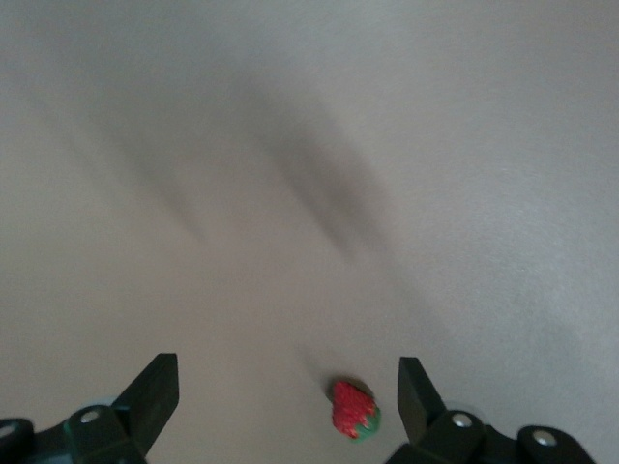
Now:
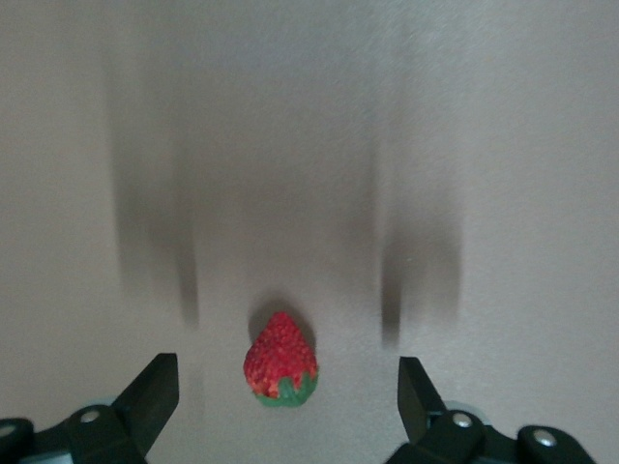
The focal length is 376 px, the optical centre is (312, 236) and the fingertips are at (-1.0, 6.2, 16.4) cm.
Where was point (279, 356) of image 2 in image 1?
[346, 413]
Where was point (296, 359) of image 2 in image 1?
[357, 409]
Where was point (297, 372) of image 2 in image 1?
[361, 417]
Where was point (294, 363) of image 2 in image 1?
[357, 413]
